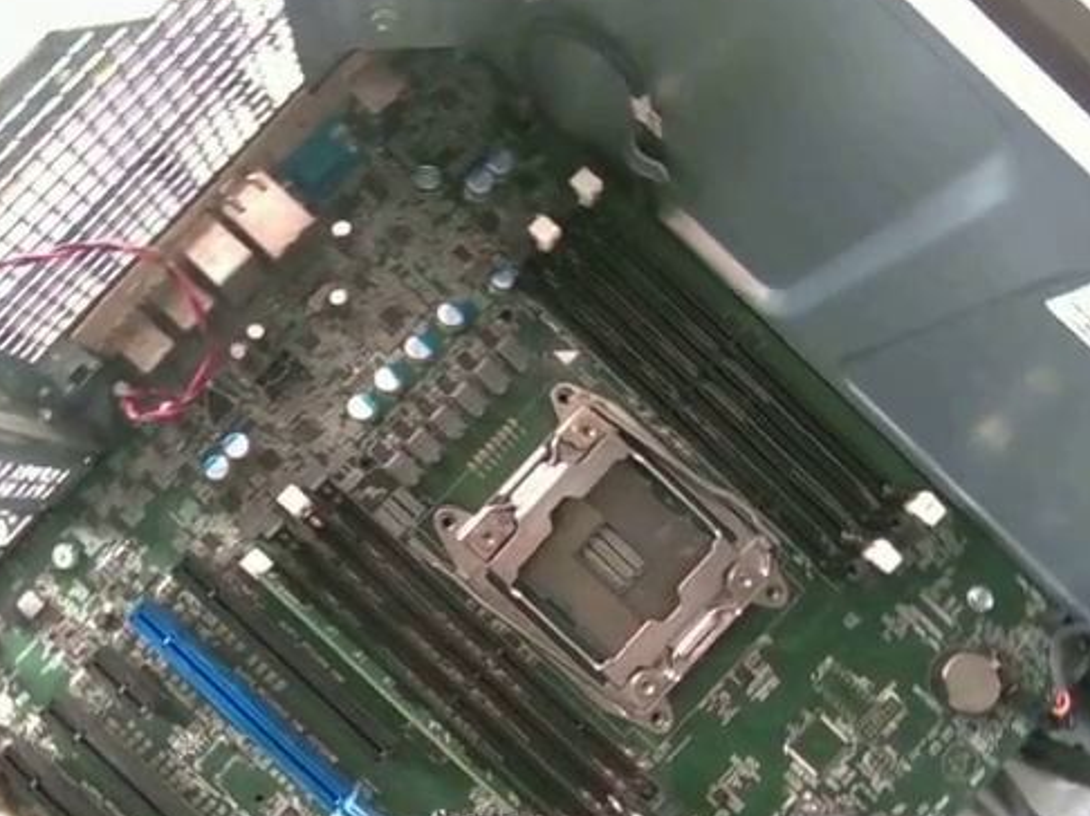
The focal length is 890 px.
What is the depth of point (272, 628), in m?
0.280
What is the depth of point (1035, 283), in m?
0.189
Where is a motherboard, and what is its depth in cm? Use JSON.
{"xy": [503, 527], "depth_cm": 28.4}
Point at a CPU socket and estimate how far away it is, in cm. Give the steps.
Location: (608, 550)
Opposite edges: (521, 467), (710, 642)
Apparent size = sqrt((710 - 521)**2 + (642 - 467)**2) = 258 px
Real size ~ 8.3 cm
Distance from the camera = focal length * real size / apparent size = 890 * 8.3 / 258 = 28.6 cm
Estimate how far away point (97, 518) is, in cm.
28.6
